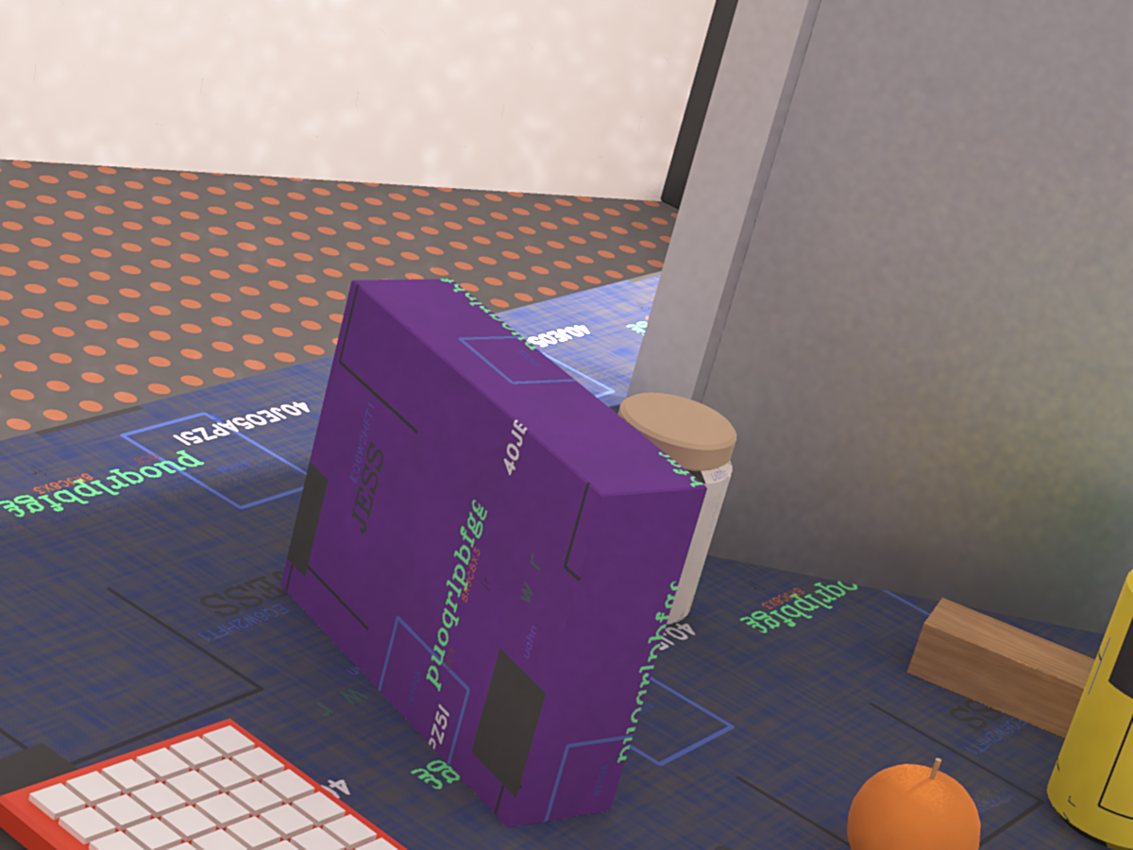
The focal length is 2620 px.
Give the depth of the surface at (1110, 640) relative to the camera. [metres] -> The camera is 1.26 m from the surface at (1110, 640).
If I'm looking through this camera, how far away is the surface at (825, 196), in metres? -> 1.38 m from the camera.
Please report the distance between the lens and the box @ (489, 547). [metres] -> Somewhere near 1.16 m.
The box @ (489, 547) and the block @ (1001, 667): distance, in metres? -> Just about 0.34 m.
What distance separates the surface at (1015, 325) from the surface at (716, 395), in metres? -> Just about 0.17 m.
What depth does the camera see the surface at (651, 30) at, in metres? -> Somewhere near 4.13 m.
